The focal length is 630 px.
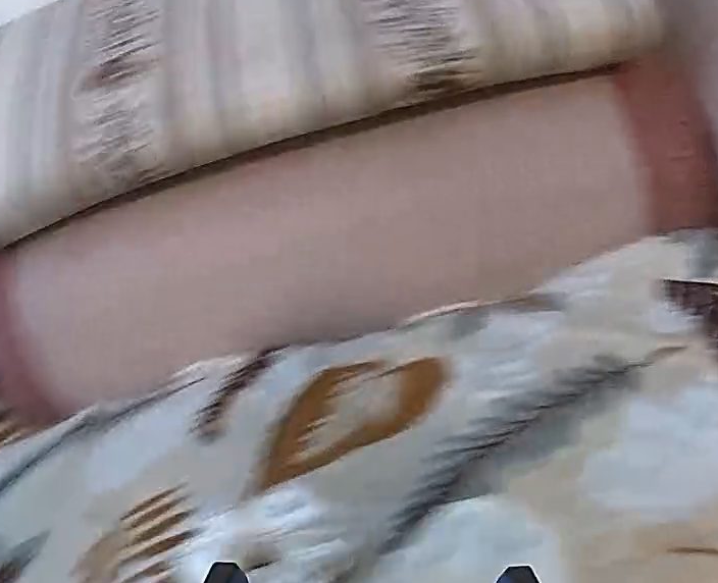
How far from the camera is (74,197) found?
1.729 ft

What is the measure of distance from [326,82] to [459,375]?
25.9 cm

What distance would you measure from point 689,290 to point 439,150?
24.6cm

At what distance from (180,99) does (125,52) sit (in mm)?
105

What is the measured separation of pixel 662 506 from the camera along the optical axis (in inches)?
11.22

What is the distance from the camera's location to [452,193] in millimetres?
557

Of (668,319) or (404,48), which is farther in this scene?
(404,48)

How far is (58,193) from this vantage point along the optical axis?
1.709ft

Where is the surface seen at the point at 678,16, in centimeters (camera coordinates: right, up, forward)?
(34.3, 32.3, 58.5)

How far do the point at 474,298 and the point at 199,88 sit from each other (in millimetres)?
310

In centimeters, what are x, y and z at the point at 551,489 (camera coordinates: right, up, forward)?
(10.7, -10.7, 32.2)

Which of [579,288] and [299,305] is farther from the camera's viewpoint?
[299,305]

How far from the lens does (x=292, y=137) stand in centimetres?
53.2

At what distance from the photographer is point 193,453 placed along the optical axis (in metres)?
0.45

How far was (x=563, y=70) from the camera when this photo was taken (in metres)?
0.52

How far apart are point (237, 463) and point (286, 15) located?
15.27 inches

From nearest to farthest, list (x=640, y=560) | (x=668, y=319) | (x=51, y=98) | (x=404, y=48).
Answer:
(x=640, y=560)
(x=668, y=319)
(x=404, y=48)
(x=51, y=98)

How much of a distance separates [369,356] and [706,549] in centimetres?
31.3

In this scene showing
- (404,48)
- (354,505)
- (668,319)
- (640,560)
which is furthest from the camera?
(404,48)

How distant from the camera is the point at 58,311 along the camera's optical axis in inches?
23.10

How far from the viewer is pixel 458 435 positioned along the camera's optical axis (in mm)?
387

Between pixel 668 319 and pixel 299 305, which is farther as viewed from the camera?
pixel 299 305

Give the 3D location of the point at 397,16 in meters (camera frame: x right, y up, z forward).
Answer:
(0.031, 0.240, 0.506)
